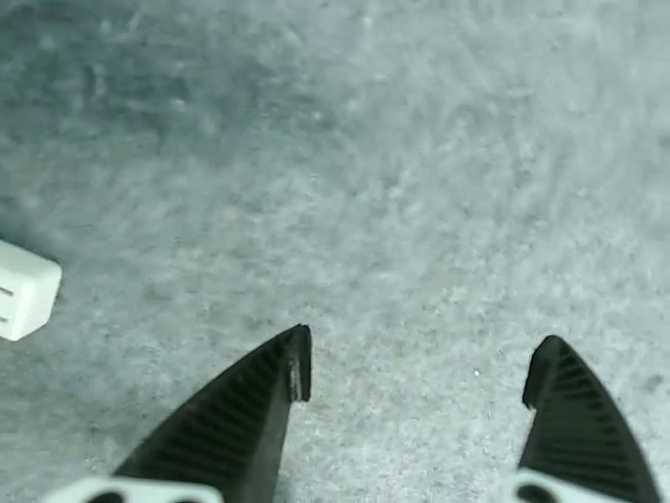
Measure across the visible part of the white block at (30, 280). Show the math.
Physical size ≈ 3.2 cm
Edge pixels: (30, 252), (30, 332)
Size in pixels = 332 − 252 = 80 px
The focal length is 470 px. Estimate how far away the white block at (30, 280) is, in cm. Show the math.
Depth = focal length × physical size ÷ size in pixels = 470 × 3.2 ÷ 80 = 18.8 cm
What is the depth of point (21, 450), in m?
0.213
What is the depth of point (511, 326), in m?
0.207
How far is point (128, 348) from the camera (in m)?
0.202
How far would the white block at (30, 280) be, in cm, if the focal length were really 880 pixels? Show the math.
Depth = focal length × physical size ÷ size in pixels = 880 × 3.2 ÷ 80 = 35.2 cm
